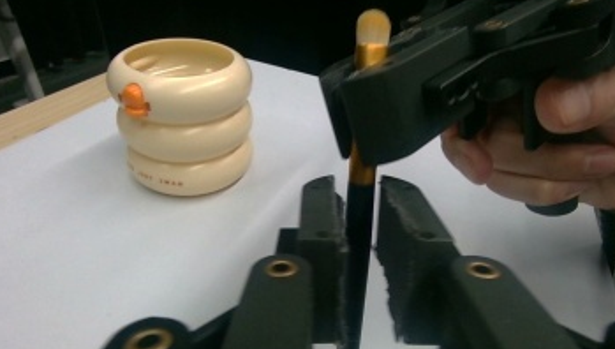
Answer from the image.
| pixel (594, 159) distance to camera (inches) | 6 |
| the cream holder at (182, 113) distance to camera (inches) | 10 |
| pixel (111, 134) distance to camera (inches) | 15 |
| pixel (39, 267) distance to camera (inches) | 10 |
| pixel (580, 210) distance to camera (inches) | 13 |
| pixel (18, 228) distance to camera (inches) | 11 |
